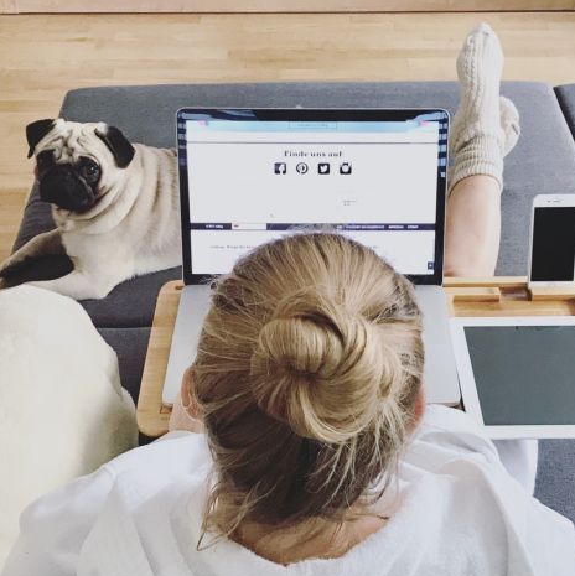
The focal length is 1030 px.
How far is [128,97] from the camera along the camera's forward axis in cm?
225

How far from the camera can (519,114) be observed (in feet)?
7.22

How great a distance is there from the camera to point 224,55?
3.35 m

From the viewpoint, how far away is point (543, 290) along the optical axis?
1435mm

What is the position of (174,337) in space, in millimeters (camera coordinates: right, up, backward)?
(-151, -66, -1379)

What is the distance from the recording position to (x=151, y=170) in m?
1.88

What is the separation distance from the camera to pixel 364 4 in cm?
358

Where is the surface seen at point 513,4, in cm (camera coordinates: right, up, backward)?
(78, 98, -355)

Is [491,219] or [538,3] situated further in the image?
[538,3]

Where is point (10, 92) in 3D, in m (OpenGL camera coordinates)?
(-0.85, 0.60, -3.17)

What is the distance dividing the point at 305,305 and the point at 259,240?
0.69 metres

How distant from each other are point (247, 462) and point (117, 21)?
3.01 m

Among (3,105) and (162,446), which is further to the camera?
(3,105)

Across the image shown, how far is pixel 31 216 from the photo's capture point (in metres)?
2.03

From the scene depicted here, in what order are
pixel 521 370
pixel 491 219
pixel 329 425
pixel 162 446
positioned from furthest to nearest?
pixel 491 219 → pixel 521 370 → pixel 162 446 → pixel 329 425

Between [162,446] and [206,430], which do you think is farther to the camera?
[162,446]

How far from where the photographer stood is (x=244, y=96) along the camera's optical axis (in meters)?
2.22

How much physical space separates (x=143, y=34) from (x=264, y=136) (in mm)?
2233

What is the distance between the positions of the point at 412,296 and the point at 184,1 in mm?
2915

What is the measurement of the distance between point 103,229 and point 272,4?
198cm

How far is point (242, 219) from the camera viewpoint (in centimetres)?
143

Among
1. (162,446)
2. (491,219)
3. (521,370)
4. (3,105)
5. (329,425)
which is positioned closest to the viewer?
(329,425)

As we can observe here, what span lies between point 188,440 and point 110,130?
0.90 meters
